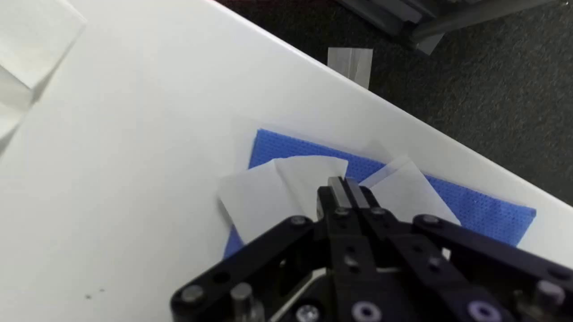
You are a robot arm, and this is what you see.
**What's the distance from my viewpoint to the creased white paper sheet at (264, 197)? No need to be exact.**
around 27 cm

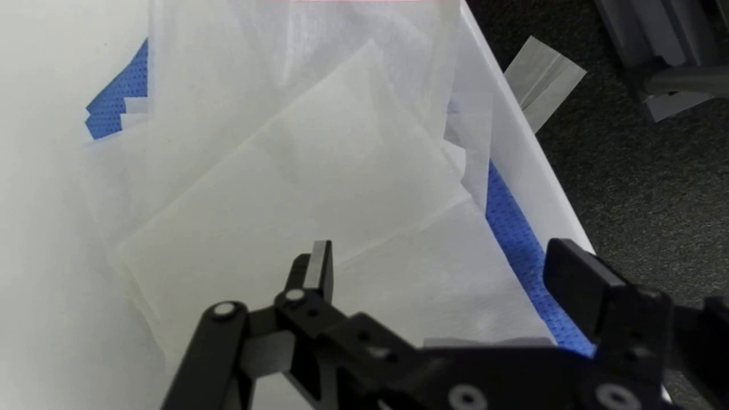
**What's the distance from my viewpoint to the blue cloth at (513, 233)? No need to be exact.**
around 17 cm

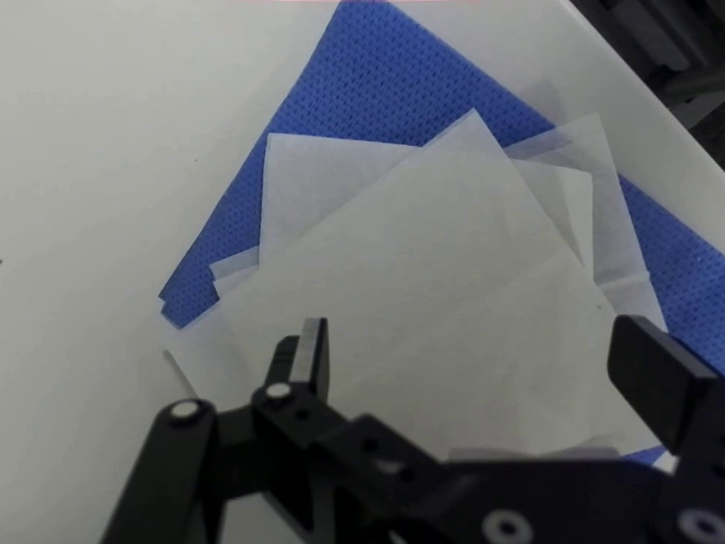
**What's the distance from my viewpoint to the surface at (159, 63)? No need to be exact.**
around 26 cm

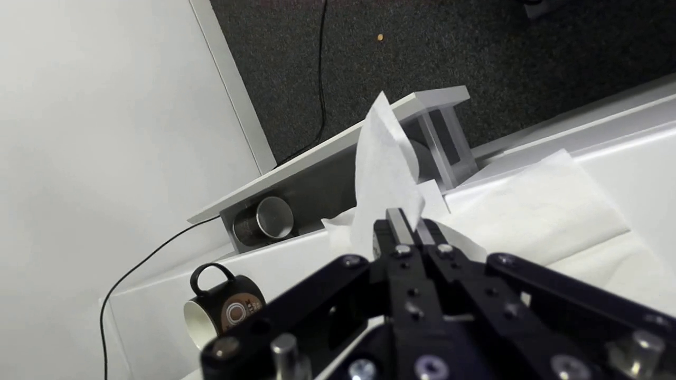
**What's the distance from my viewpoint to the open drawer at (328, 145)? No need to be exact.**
around 48 cm

